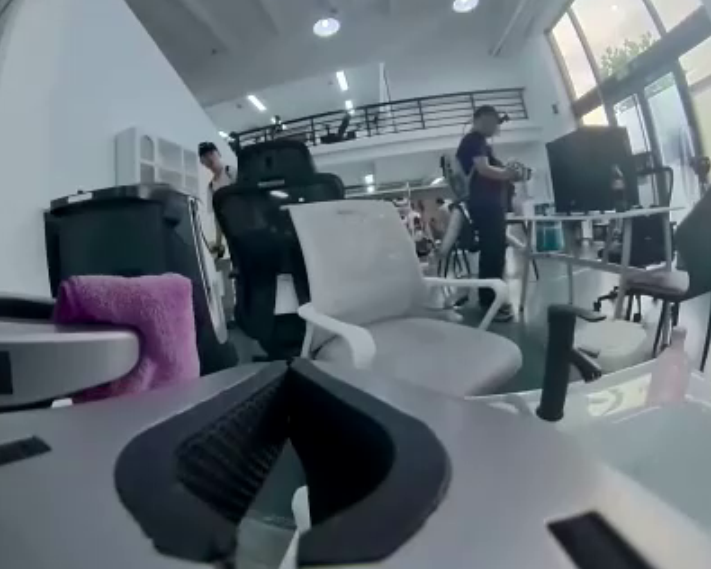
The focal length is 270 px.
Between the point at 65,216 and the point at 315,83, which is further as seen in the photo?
the point at 315,83

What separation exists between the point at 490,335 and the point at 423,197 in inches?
212.79

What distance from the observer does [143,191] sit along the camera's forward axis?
0.72 m

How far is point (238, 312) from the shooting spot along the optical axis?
3.573 feet

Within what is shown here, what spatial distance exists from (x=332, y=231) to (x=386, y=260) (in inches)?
8.65

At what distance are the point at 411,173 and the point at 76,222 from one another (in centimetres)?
639.0

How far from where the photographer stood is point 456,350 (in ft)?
2.47

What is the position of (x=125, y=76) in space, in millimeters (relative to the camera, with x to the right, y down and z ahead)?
(-2053, -1879, 1444)

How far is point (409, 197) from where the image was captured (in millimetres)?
5586

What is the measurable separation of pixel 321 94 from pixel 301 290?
20.571ft

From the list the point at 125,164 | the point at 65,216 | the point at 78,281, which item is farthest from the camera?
the point at 125,164

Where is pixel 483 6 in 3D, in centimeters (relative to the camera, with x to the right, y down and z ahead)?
(305.8, -533.7, 379.3)

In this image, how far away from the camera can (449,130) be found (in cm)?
492.2

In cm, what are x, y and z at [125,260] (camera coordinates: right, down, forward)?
(-79.2, -5.3, 73.4)

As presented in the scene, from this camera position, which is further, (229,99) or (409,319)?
(229,99)

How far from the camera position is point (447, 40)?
14.381 feet

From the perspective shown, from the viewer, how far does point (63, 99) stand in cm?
93.6

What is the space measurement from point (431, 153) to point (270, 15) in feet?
14.47

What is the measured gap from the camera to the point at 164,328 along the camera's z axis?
12.2cm

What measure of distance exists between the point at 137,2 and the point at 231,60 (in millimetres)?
2367

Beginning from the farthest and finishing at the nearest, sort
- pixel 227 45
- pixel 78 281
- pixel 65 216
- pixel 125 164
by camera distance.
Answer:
pixel 227 45 → pixel 125 164 → pixel 65 216 → pixel 78 281

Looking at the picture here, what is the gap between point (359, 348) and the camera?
51.7 cm

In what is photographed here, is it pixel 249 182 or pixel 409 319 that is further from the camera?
pixel 409 319
